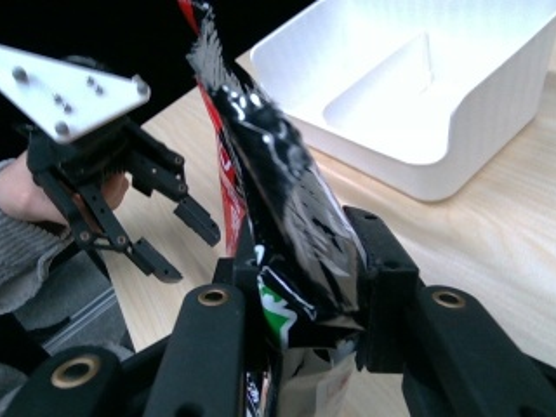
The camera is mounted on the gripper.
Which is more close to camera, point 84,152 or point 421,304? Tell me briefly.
Pretty sure it's point 421,304.
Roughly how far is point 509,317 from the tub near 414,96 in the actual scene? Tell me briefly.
About 23.0 cm, straight-line.
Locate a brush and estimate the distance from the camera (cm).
I'd need a view that shows the brush, and this one doesn't.
